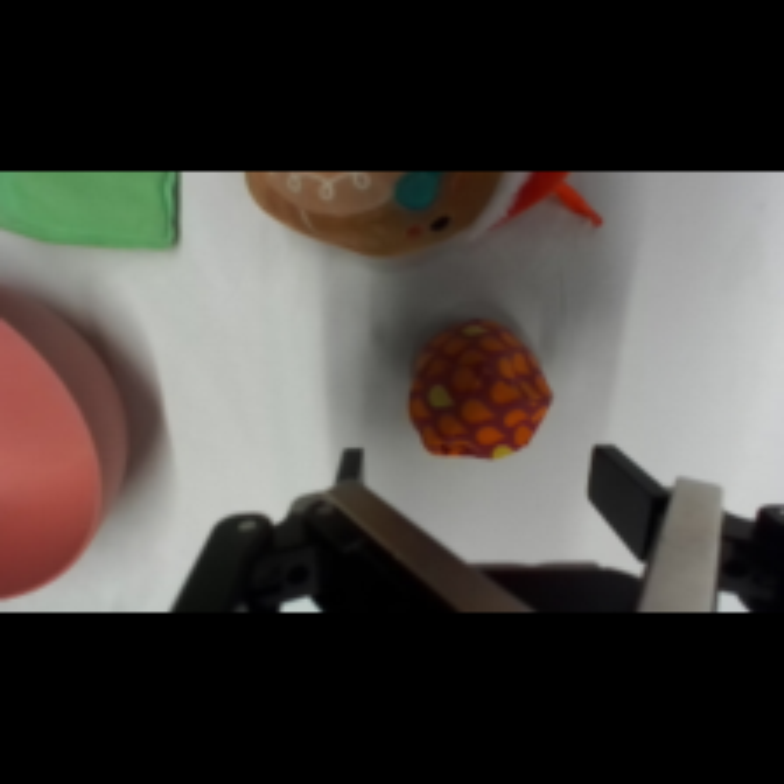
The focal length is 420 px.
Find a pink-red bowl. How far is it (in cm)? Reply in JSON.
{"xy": [43, 446], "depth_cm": 25.0}
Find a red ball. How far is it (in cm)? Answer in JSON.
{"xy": [481, 390], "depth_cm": 17.9}
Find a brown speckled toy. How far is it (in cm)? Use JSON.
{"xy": [369, 208], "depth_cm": 14.6}
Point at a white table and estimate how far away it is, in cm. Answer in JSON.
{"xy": [264, 351], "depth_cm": 23.2}
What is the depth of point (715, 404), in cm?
23.9
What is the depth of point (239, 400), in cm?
24.2
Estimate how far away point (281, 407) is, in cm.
24.3
